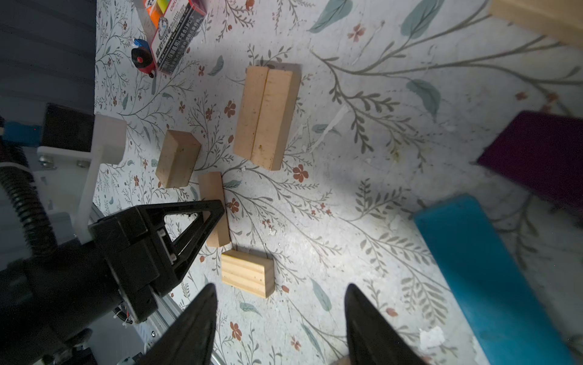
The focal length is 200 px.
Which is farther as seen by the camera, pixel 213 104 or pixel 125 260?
pixel 213 104

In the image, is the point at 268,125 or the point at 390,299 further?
the point at 268,125

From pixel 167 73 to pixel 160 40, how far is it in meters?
0.036

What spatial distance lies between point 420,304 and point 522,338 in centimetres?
4.2

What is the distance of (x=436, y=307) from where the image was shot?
12.4cm

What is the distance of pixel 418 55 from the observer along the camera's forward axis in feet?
0.402

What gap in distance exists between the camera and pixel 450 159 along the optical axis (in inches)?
4.61

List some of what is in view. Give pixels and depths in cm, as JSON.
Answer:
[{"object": "teal-blue rectangular block", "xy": [482, 274], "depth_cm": 10.3}]

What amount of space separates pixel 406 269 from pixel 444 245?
0.103ft

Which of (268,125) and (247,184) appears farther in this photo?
(247,184)

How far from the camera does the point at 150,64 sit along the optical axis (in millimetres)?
290

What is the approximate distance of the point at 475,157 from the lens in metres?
0.111

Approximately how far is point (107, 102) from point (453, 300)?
0.589 m

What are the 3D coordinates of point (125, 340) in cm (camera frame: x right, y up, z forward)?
(-32.4, -31.8, 42.6)

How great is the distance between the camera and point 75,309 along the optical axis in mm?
126

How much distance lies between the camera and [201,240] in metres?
0.194

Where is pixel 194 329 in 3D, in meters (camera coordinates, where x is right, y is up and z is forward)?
(-0.028, -0.047, 0.068)

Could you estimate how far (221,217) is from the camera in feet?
0.719
